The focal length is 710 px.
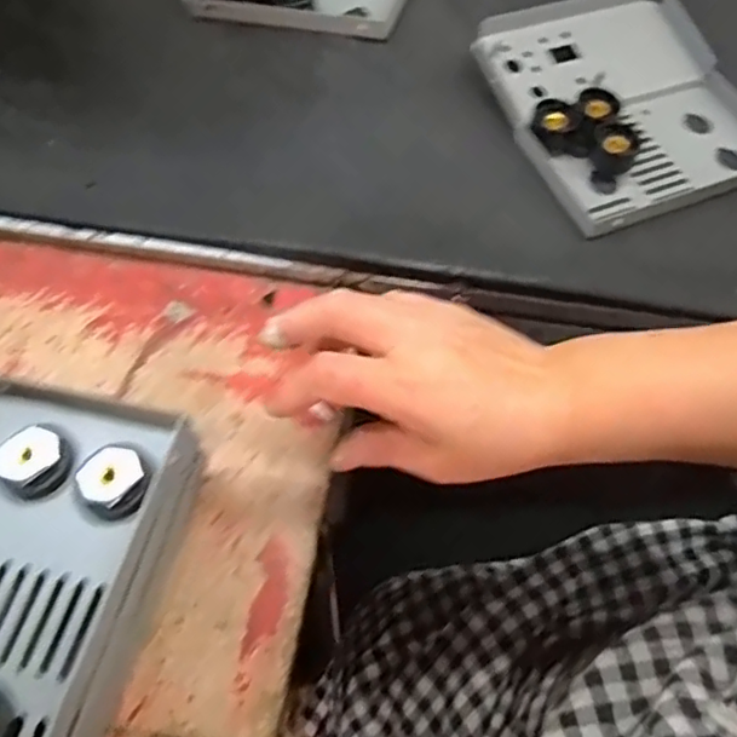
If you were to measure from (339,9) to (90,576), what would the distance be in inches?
16.55

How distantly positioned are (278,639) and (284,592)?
2.0 centimetres

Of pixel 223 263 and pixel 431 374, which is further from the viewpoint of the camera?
pixel 223 263

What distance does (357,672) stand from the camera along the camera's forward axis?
47.8cm

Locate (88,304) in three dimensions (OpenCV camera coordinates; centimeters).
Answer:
(-15.6, -3.8, 40.7)

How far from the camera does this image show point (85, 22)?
1.691 ft

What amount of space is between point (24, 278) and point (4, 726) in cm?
23.7

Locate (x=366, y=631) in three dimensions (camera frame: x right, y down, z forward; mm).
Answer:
(0, 176, 506)

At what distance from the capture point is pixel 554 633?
17.36 inches

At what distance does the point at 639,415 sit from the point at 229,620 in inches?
7.83

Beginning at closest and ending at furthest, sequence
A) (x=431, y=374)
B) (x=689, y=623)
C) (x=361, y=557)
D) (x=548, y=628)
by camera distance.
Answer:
1. (x=431, y=374)
2. (x=689, y=623)
3. (x=548, y=628)
4. (x=361, y=557)

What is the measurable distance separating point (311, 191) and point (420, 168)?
0.074 metres

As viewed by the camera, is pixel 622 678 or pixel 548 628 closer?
pixel 622 678

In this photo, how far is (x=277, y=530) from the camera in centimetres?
35.0

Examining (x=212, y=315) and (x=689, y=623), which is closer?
(x=689, y=623)

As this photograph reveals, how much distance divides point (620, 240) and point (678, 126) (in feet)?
0.375

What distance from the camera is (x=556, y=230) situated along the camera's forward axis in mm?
412

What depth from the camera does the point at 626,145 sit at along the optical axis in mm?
415

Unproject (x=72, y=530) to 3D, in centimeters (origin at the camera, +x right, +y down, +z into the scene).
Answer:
(-11.5, 6.2, 29.6)

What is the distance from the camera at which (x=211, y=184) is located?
1.424 ft

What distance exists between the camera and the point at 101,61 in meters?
0.491

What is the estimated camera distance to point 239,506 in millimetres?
359

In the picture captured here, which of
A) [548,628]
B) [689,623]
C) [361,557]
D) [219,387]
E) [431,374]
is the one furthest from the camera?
[361,557]
